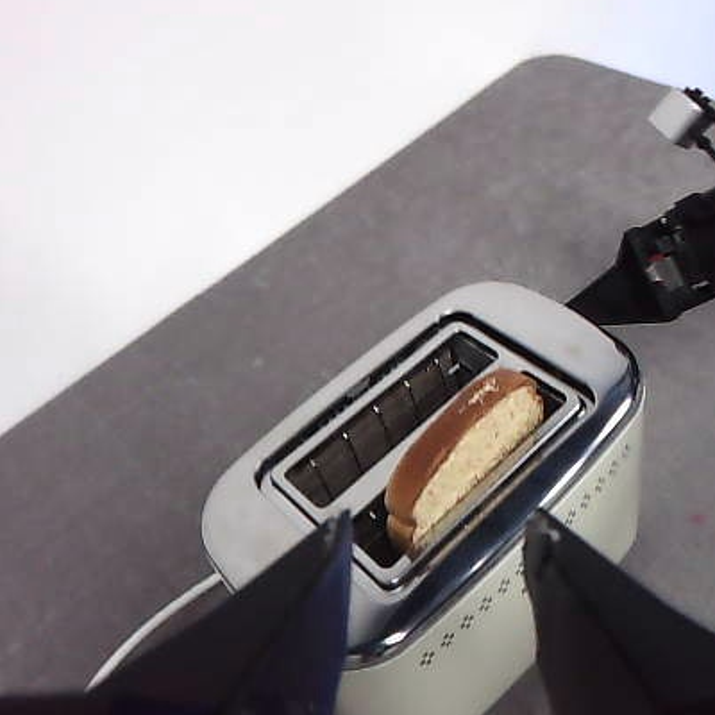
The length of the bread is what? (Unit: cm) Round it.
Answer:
11
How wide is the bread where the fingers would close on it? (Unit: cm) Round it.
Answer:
4
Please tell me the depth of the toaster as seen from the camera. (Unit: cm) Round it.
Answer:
40
